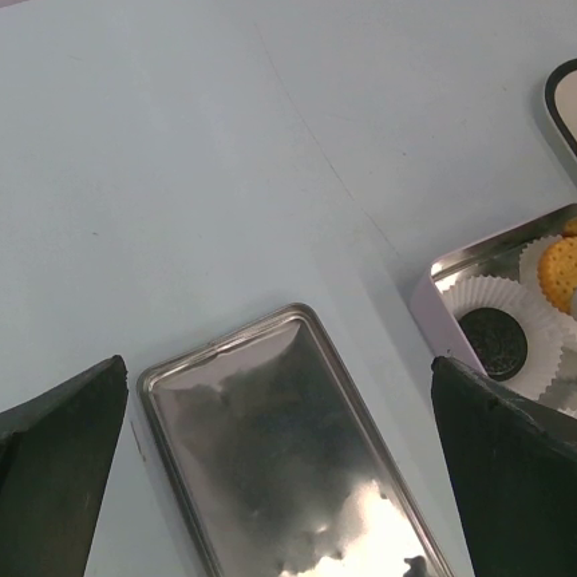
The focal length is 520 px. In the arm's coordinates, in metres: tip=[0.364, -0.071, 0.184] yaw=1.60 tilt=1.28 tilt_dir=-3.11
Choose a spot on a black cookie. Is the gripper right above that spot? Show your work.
Black cookie: pixel (494, 334)
Spot straight below the gripper: (286, 453)
Error right in the picture ≈ 0.129 m
Error up in the picture ≈ 0.068 m
Picture right, in the arm's axes = (cos(yaw), sin(yaw)) = (cos(1.60), sin(1.60)) = (-0.029, 1.000)
Picture up, in the arm's axes = (-sin(yaw), cos(yaw)) = (-1.000, -0.029)
Move = error right · picture right + error up · picture up = 0.129 · (-0.029, 1.000) + 0.068 · (-1.000, -0.029) = (-0.072, 0.127) m
New position = tip + move = (0.364, -0.071) + (-0.072, 0.127) = (0.292, 0.056) m
Distance to move = √((-0.072)² + 0.127²) = 0.146 m
Lined up (within 0.02 m)? 0.146 ≥ 0.02, so no
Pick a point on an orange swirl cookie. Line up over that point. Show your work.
Orange swirl cookie: pixel (574, 260)
Spot straight below the gripper: (286, 453)
Error right in the picture ≈ 0.166 m
Error up in the picture ≈ 0.098 m
Picture right, in the arm's axes = (cos(yaw), sin(yaw)) = (cos(1.60), sin(1.60)) = (-0.029, 1.000)
Picture up, in the arm's axes = (-sin(yaw), cos(yaw)) = (-1.000, -0.029)
Move = error right · picture right + error up · picture up = 0.166 · (-0.029, 1.000) + 0.098 · (-1.000, -0.029) = (-0.103, 0.163) m
New position = tip + move = (0.364, -0.071) + (-0.103, 0.163) = (0.261, 0.092) m
Distance to move = √((-0.103)² + 0.163²) = 0.193 m
Already lined up (within 0.02 m)? 0.193 ≥ 0.02, so no
